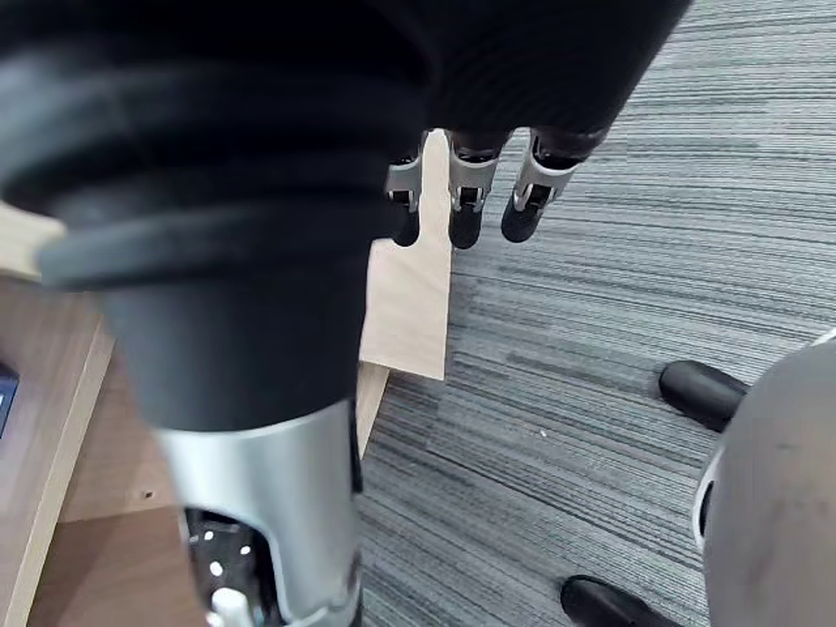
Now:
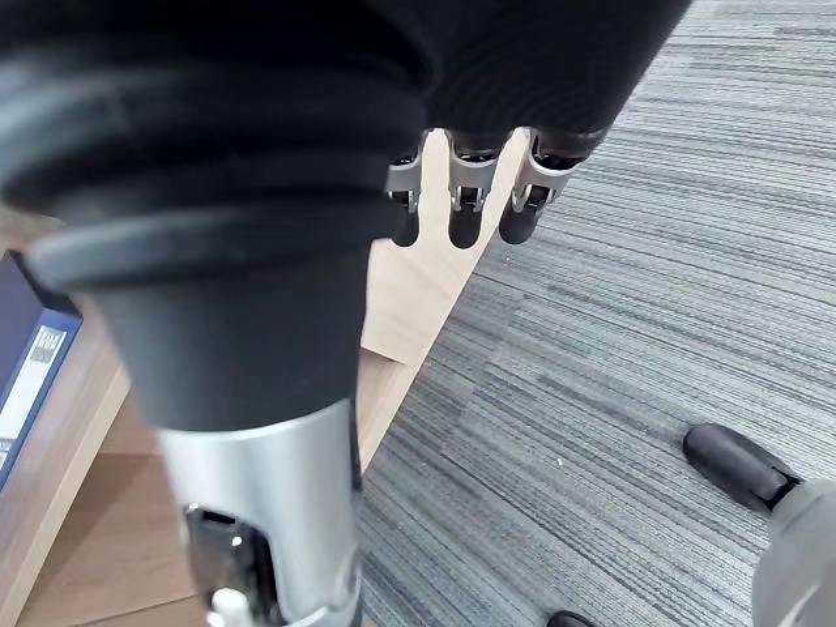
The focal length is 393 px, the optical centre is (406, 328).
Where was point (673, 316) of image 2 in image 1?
[620, 274]
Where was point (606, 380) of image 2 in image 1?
[571, 346]
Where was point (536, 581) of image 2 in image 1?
[542, 556]
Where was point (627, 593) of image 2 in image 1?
[630, 546]
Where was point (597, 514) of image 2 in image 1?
[588, 476]
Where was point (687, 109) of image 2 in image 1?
hidden
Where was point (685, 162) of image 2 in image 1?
hidden
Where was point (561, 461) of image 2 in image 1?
[544, 433]
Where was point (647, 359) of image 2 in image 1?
[604, 319]
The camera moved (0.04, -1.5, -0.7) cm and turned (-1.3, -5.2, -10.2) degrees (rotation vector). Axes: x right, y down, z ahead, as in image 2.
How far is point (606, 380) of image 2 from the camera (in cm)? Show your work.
In image 1: (571, 346)
Lens distortion: small
Without the rotation = (571, 346) rotated by (1.3, 5.2, 10.2) degrees = (609, 371)
Shift in y = 371 − 380 = -9 px, too small to triangulate
Estimated depth ≈ 58.3 cm
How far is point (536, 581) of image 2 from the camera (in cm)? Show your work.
In image 1: (542, 556)
Lens distortion: small
Without the rotation = (542, 556) rotated by (1.3, 5.2, 10.2) degrees = (538, 575)
Shift in y = 575 − 581 = -6 px, too small to triangulate
Estimated depth ≈ 55.9 cm
